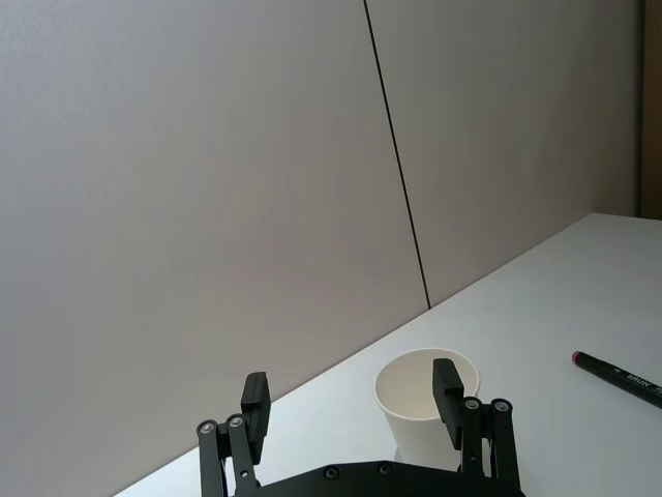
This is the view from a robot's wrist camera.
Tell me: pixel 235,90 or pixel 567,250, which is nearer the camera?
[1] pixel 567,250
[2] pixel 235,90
2
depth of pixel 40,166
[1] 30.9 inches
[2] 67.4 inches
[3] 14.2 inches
3
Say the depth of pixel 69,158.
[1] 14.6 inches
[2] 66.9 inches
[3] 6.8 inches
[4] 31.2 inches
1
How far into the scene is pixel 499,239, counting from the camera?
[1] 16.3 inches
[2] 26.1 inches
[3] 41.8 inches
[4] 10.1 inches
2
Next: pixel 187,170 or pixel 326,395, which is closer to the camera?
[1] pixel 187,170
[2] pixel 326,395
1
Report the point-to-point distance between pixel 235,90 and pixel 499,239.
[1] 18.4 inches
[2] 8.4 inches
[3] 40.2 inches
1
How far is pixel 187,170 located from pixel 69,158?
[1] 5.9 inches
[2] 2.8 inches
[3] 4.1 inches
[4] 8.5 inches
3
